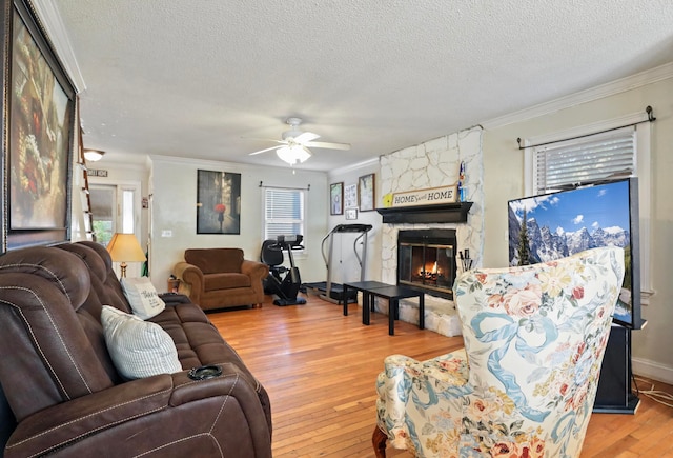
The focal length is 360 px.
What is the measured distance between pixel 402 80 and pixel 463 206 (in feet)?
5.77

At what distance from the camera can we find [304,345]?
3621 millimetres

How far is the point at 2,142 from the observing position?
137cm

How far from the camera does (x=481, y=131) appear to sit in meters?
3.97

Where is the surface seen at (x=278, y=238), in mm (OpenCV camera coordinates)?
(-987, 160, 6020)

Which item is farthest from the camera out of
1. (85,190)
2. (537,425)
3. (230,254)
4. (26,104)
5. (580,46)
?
(230,254)

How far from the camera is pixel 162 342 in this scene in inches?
54.9

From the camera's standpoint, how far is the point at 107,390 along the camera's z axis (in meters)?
1.17

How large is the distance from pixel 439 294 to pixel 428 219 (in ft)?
3.12

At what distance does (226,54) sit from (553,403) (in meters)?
2.63

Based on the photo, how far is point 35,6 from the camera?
5.79ft

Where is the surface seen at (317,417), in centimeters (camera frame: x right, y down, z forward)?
(-12, 119, 224)

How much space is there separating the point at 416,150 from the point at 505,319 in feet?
13.4

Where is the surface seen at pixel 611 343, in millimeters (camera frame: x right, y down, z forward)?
(1807, 753, 2338)

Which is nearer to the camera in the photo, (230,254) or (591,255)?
(591,255)

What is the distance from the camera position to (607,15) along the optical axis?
77.9 inches

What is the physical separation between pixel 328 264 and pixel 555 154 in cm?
366

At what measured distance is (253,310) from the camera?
5289 mm

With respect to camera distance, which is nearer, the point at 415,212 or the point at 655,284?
the point at 655,284

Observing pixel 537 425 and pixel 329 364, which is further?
pixel 329 364

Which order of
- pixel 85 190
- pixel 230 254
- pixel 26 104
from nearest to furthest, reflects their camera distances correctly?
pixel 26 104 → pixel 85 190 → pixel 230 254

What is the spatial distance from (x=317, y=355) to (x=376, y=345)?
0.65m

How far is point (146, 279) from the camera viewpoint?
10.3 feet
